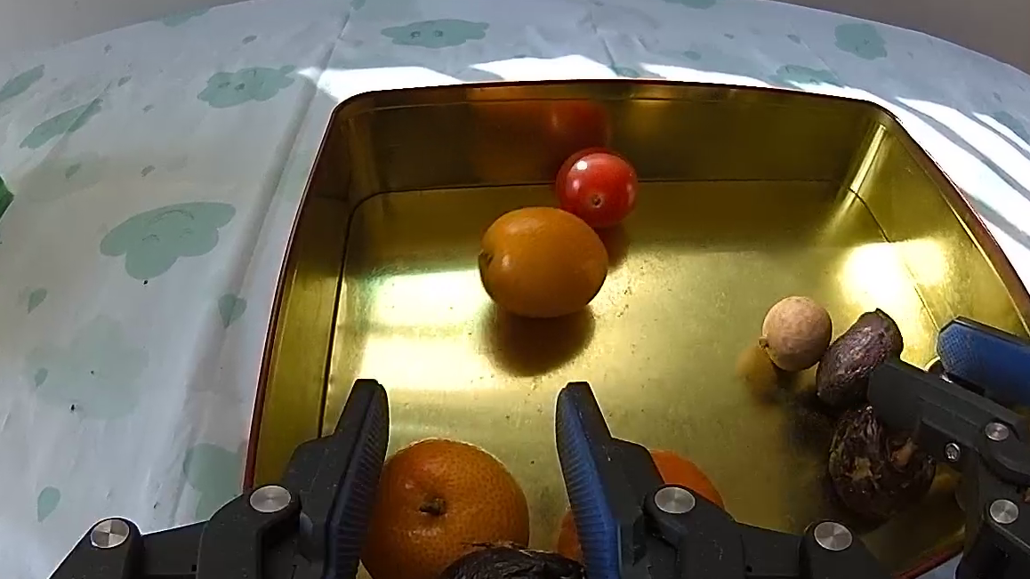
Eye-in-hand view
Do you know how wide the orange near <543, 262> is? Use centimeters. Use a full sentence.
The breadth of the orange near <543, 262> is about 4.0 centimetres.
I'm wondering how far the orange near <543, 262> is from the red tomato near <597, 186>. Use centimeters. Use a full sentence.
The orange near <543, 262> lies at a distance from the red tomato near <597, 186> of about 4.4 centimetres.
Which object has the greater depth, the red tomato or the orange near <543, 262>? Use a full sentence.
Comparing the orange near <543, 262> and the red tomato, the more distant object is the red tomato.
